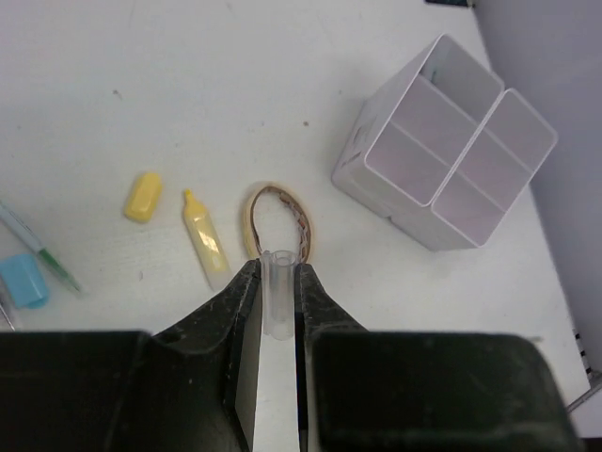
Camera-wise, pixel (129, 85) or pixel (23, 201), which is closer?
Pixel (23, 201)
Based on this photo, what's the distance between pixel (246, 287) and pixel (129, 85) (cm)? Say it as you would aloud.
Thirty-three centimetres
Pixel (556, 224) closer than pixel (246, 287)?
No
I need the actual distance from pixel (334, 144) to pixel (23, 201), not the on-screen one. Use cm. Say it as you would aloud.
Thirty-three centimetres
